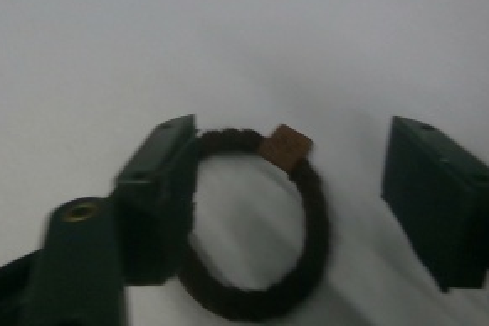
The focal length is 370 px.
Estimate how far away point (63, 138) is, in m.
0.146
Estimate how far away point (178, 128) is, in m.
0.090
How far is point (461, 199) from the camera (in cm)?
6.7
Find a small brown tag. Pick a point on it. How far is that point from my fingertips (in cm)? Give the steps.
Where the fingertips would meet: pixel (283, 145), depth ~ 11.2 cm
Small brown tag: pixel (283, 148), depth ~ 13.1 cm
Forward = object depth - fingertip depth = 13.1 - 11.2 = 1.9 cm
Right of the fingertips ~ 0.1 cm
Down from the fingertips ~ 0.2 cm
Straight-line distance = sqrt(forward**2 + right**2 + down**2) = sqrt(1.9**2 + 0.1**2 + 0.2**2) = 1.9 cm
